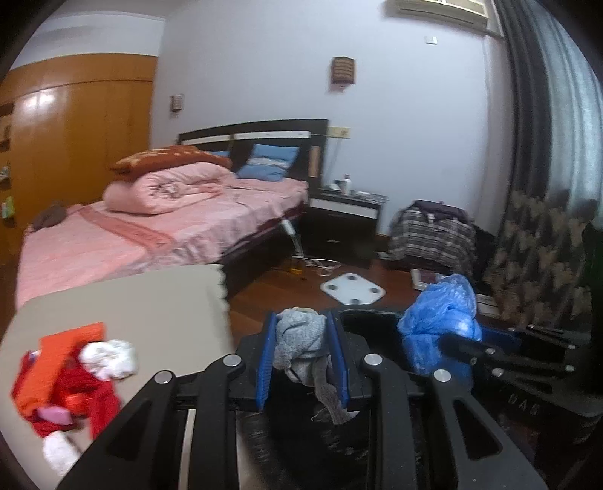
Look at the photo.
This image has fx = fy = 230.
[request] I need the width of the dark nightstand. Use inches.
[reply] 20.7 in
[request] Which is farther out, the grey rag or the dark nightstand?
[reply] the dark nightstand
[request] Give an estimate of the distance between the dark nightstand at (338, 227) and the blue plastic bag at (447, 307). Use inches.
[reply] 55.1 in
